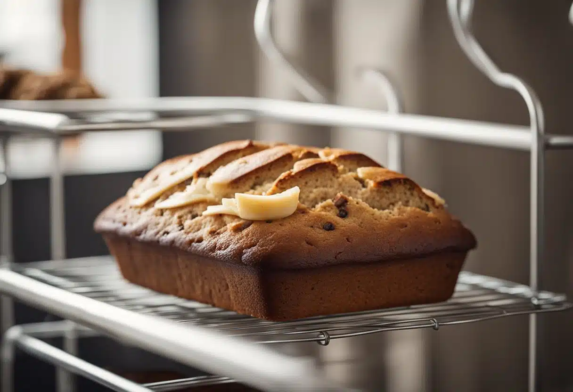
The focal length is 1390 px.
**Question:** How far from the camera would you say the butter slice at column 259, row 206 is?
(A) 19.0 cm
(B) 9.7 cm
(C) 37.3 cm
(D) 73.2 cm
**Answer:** D

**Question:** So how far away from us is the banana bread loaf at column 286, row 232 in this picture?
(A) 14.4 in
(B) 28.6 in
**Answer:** B

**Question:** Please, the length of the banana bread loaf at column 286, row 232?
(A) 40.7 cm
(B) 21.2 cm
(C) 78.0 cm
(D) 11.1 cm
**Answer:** B

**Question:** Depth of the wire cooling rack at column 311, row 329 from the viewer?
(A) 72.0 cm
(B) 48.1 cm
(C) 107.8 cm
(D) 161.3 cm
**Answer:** A

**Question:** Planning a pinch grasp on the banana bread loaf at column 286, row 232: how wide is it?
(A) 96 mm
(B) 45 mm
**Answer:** A

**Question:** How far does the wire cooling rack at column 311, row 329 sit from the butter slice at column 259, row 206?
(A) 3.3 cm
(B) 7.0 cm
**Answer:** B

